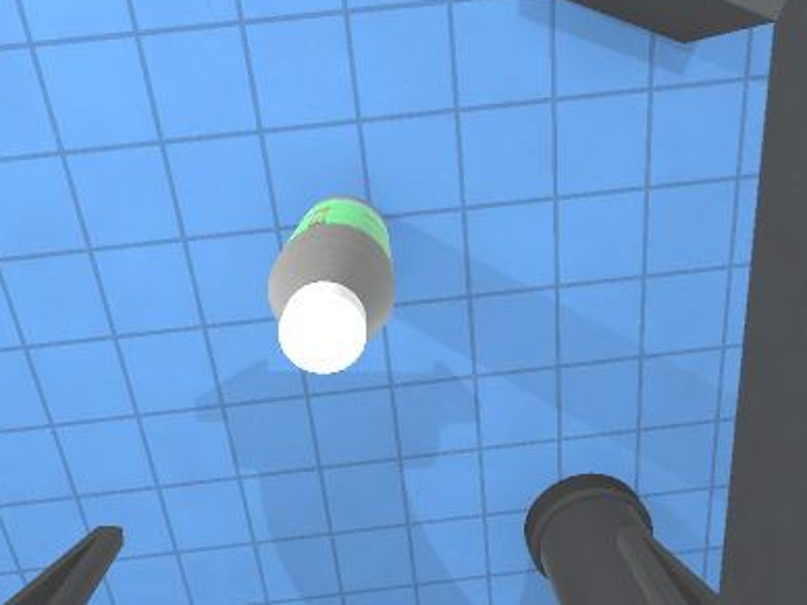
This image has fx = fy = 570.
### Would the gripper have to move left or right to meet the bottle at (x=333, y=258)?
Left

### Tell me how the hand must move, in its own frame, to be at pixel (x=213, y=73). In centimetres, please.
Left 9.1 cm / up 10.4 cm / forward 25.1 cm

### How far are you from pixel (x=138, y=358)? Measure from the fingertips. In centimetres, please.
About 30.4 cm

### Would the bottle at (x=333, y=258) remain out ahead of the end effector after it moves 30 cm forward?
No

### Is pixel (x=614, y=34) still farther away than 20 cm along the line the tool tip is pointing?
Yes

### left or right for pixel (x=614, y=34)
Right

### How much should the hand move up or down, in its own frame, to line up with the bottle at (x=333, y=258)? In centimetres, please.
Up 2.7 cm

